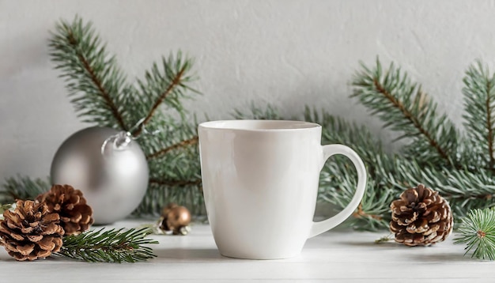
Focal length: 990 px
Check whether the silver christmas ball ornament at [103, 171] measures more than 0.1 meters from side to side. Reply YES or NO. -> NO.
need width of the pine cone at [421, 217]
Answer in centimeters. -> 4.5
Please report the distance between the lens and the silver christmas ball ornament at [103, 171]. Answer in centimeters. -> 78.9
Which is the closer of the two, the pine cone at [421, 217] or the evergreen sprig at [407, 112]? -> pine cone
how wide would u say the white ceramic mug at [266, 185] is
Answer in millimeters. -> 103
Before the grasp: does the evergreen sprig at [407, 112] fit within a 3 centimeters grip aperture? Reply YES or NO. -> NO.
